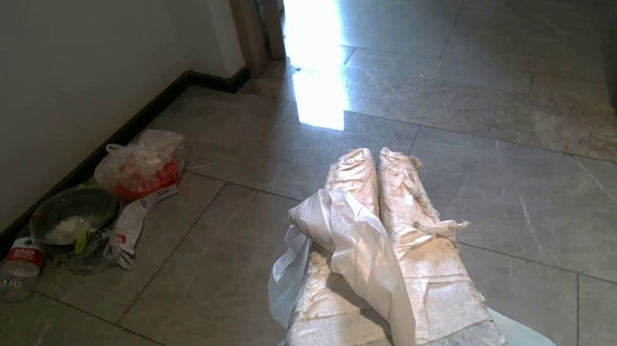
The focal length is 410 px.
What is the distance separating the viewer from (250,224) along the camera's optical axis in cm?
97.4

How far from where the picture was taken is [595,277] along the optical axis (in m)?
0.774

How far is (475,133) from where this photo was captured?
3.673 feet

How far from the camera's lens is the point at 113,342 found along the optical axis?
80.1cm

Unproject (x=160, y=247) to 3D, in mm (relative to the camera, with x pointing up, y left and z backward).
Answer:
(-169, 335, -953)

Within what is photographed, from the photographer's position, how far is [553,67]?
4.329 ft

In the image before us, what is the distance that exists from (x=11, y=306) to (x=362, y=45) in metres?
1.286

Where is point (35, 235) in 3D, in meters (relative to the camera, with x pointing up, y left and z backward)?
(-0.135, 0.581, -0.912)

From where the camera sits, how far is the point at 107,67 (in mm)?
1140

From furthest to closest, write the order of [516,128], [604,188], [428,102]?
[428,102]
[516,128]
[604,188]

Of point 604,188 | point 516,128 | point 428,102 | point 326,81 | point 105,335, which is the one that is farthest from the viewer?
point 326,81

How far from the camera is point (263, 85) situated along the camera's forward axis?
4.594 ft

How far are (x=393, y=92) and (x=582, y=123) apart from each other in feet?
1.806

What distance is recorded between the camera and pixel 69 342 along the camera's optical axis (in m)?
0.812

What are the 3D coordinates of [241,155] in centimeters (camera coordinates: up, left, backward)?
(4.6, 18.3, -115.3)

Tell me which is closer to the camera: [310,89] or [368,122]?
[368,122]

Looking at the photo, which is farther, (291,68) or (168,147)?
(291,68)

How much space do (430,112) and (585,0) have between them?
106.9 cm

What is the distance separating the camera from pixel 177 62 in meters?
1.365

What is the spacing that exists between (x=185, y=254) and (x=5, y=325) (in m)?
0.364

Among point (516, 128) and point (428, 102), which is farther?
point (428, 102)

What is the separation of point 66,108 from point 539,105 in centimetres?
128.3

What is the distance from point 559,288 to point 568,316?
0.194 ft
